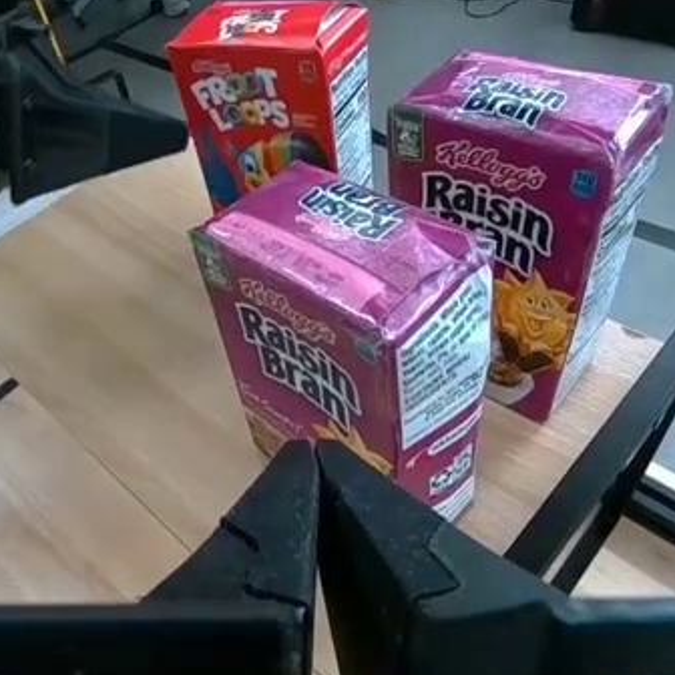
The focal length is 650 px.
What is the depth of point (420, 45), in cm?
258.9
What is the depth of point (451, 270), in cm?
15.1
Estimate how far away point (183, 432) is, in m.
0.287
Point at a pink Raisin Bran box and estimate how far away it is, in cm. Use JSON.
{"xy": [346, 276], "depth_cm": 15.3}
